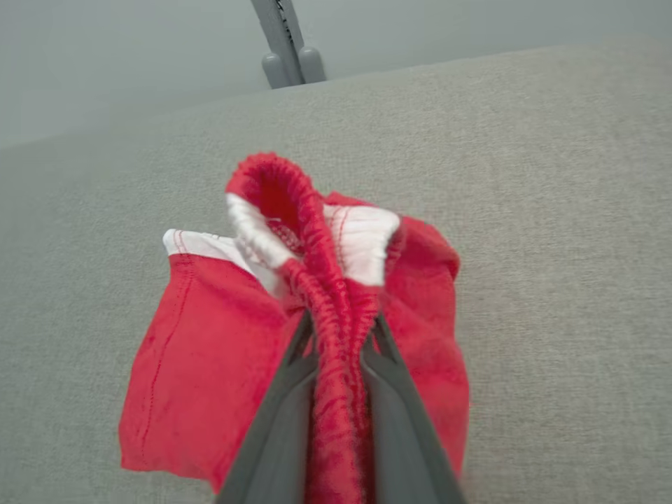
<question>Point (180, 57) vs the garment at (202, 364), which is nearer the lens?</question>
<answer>the garment at (202, 364)</answer>
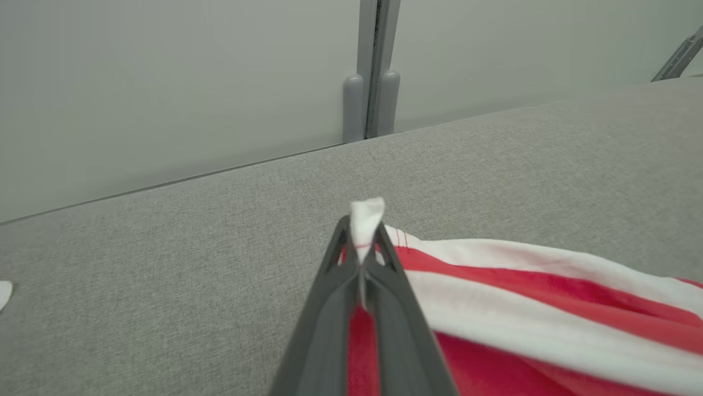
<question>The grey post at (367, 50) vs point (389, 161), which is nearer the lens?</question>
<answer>point (389, 161)</answer>
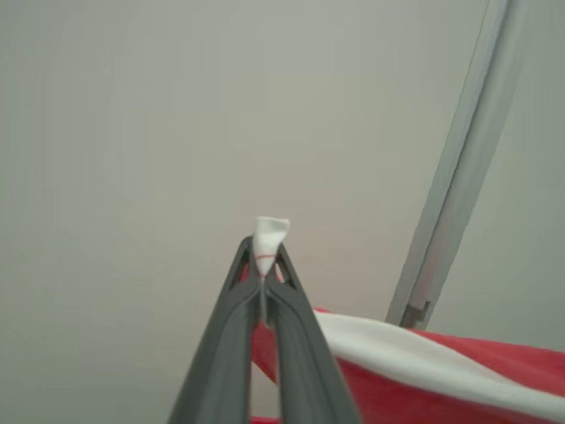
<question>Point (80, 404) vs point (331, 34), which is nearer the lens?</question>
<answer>point (331, 34)</answer>
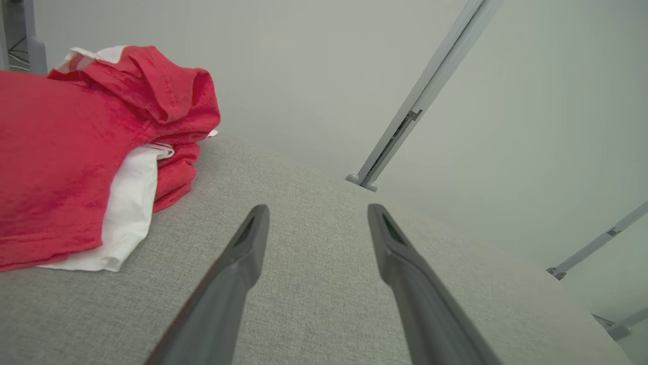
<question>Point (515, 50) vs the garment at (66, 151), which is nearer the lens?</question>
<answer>the garment at (66, 151)</answer>
